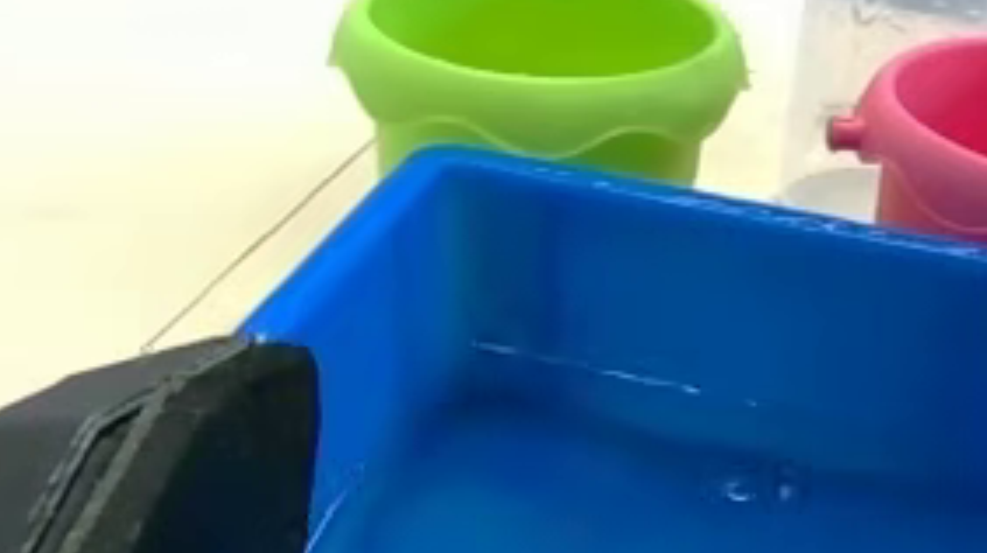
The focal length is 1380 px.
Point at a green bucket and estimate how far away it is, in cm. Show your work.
Position in the image: (526, 92)
Edges: (333, 56), (742, 75)
Size in the image = sqrt((742 - 333)^2 + (75 - 56)^2) = 409 px
True size ≈ 11.0 cm
Distance from the camera = focal length * true size / size in the image = 1380 * 11.0 / 409 = 37.1 cm
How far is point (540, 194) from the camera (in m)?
0.33
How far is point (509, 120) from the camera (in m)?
0.34
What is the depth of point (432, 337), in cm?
34.6
